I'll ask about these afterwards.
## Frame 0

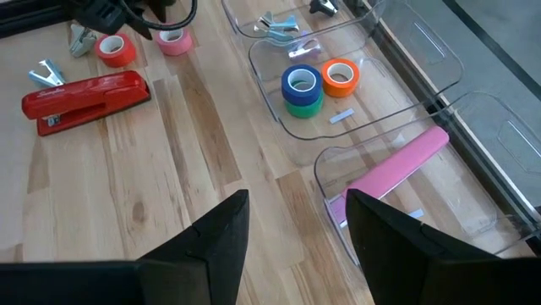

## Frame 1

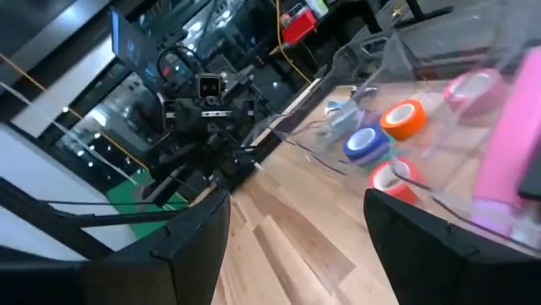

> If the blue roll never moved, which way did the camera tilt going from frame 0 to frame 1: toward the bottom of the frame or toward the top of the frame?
toward the top of the frame
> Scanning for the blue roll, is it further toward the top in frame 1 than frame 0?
no
